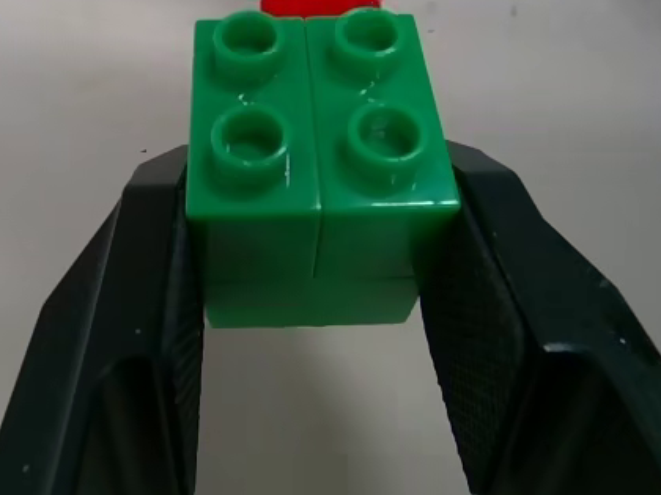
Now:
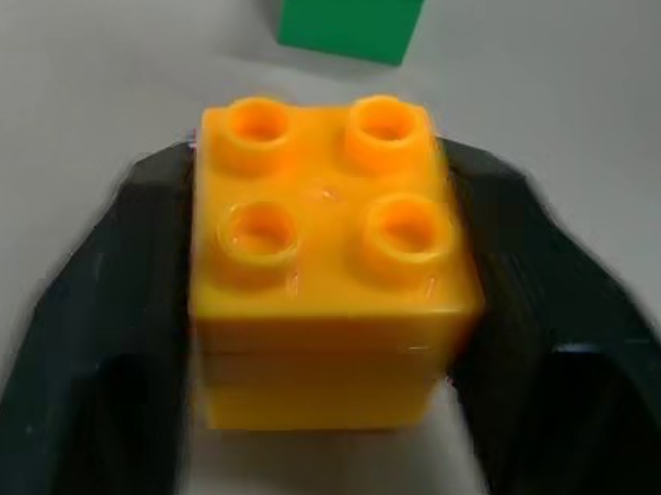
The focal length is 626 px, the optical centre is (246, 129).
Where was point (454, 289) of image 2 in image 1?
moved
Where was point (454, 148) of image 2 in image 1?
on the gripper
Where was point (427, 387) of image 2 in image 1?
on the gripper
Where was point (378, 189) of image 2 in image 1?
moved
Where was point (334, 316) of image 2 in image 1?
moved
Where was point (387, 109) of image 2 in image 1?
moved
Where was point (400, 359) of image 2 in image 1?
on the gripper
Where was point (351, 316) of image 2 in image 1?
moved
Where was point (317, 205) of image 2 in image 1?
moved
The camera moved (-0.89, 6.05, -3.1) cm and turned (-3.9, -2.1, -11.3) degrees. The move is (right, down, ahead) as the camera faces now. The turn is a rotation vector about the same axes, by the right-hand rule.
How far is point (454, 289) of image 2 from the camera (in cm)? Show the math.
Match in image 1: it moved, so can't triangulate
Depth by eye ≈ 6.9 cm
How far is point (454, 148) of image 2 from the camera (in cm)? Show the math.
Match in image 1: it moves with the camera, so can't triangulate
Depth by eye ≈ 8.9 cm
